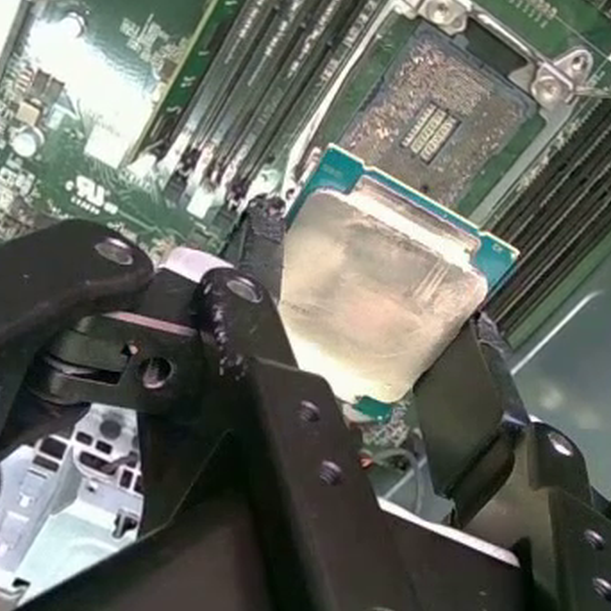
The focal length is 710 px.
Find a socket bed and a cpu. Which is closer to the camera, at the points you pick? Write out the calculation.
Socket bed: at (454, 102), depth: about 24.4 cm
Cpu: at (383, 281), depth: about 14.2 cm
Comparison: 14.2 < 24.4
Closer to the camera: cpu
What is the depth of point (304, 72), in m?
0.240
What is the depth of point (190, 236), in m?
0.278
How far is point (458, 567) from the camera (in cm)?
8.6
